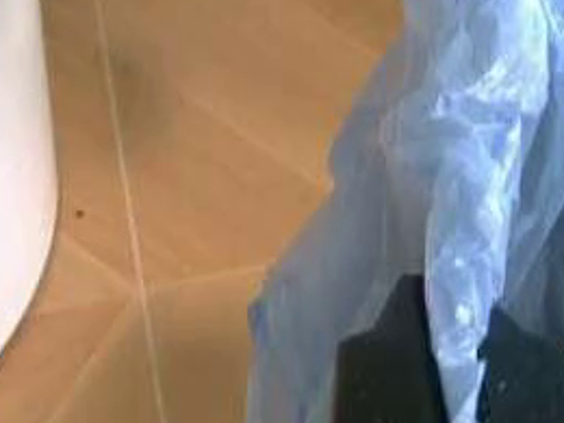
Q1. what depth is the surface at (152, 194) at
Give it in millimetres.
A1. 564 mm

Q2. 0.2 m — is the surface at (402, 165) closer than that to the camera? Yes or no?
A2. yes

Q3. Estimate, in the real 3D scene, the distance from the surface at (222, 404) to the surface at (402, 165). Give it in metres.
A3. 0.384 m

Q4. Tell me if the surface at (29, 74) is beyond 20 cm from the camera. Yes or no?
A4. yes

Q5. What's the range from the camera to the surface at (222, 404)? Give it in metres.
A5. 0.483 m

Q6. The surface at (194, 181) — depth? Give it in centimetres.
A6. 57.6 cm

